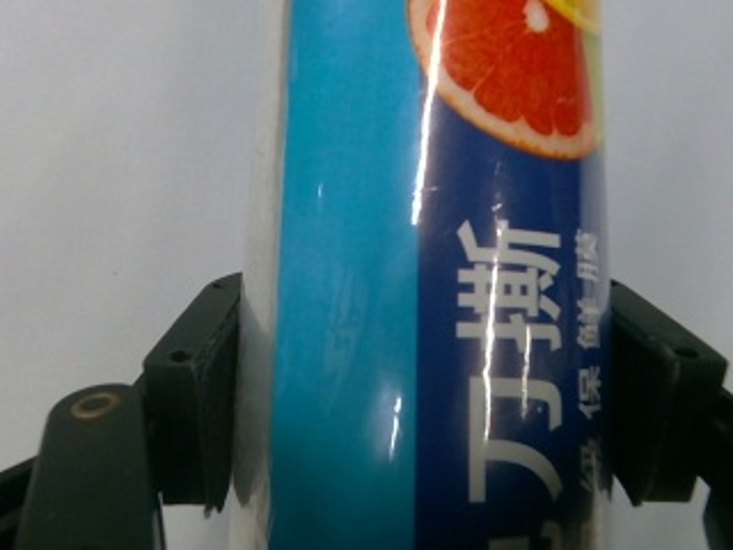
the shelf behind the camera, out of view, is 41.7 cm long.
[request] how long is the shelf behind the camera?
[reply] 41.7 cm
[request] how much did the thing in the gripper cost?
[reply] i can't tell its price from the photo.
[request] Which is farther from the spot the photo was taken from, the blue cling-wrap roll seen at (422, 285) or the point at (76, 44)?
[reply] The point at (76, 44).
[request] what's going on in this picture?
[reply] a black two-sided gripper is holding a shiny blue wrapped package with chinese writing and a citrus slice on it, over a plain pale surface.
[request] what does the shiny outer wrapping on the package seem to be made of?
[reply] it looks like clear, glossy plastic.
